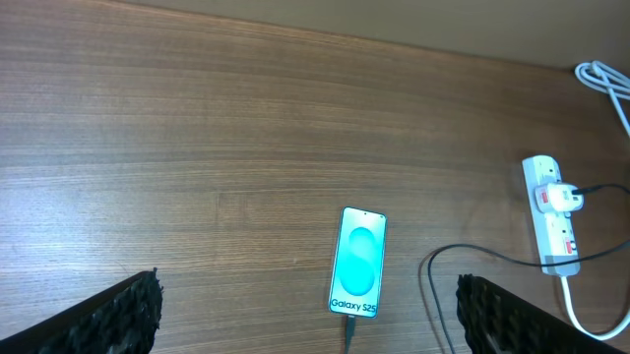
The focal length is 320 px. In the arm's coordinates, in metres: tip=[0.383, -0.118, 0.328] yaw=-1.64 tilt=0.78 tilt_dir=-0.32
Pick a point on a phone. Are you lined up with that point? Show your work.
Phone: at (359, 256)
Spot straight below the gripper: (249, 277)
Gap right in the picture: about 0.151 m
Gap up in the picture: about 0.032 m
Picture right, in the arm's axes = (cos(yaw), sin(yaw)) = (cos(-1.64), sin(-1.64)) = (-0.069, -0.998)
Picture up, in the arm's axes = (-sin(yaw), cos(yaw)) = (0.998, -0.069)
Move = gap right * picture right + gap up * picture up = 0.151 * (-0.069, -0.998) + 0.032 * (0.998, -0.069) = (0.022, -0.153) m
Target = tip + move = (0.383, -0.118) + (0.022, -0.153) = (0.405, -0.271) m
Length of the move = sqrt(0.022^2 + (-0.153)^2) = 0.155 m
Lined up (within 0.02 m)? 0.155 >= 0.02, so no
